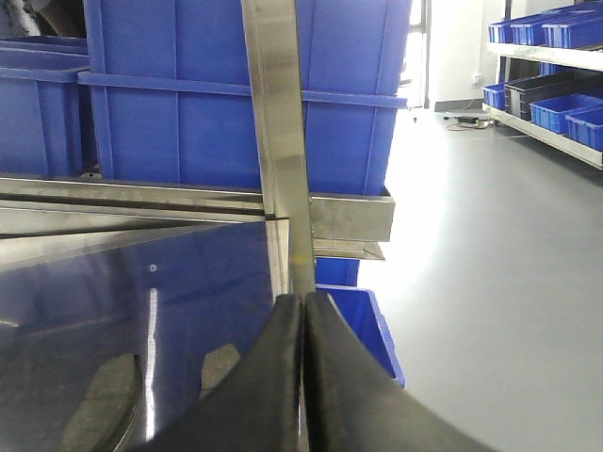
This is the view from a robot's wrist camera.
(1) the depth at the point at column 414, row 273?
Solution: Roughly 232.1 cm
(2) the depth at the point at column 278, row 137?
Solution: Roughly 62.0 cm
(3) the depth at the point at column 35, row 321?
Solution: Roughly 44.6 cm
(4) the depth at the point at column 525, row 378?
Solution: Roughly 164.7 cm
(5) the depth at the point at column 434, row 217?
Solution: Roughly 293.2 cm
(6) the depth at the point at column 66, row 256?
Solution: Roughly 58.1 cm
